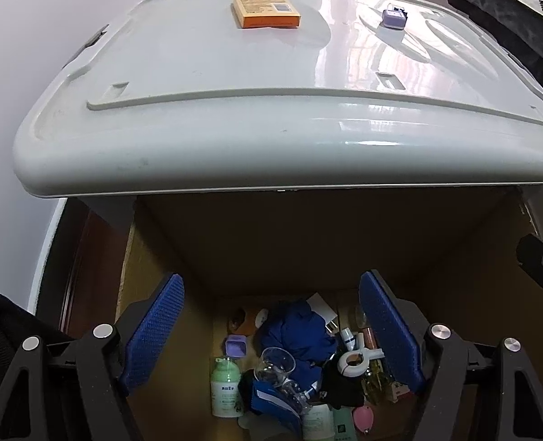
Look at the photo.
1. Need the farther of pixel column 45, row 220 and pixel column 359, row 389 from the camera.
pixel column 45, row 220
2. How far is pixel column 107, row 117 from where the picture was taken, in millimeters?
164
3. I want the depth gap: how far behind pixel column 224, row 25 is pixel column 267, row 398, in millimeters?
69
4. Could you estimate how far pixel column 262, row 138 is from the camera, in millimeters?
146
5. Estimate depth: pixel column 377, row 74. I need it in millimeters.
192
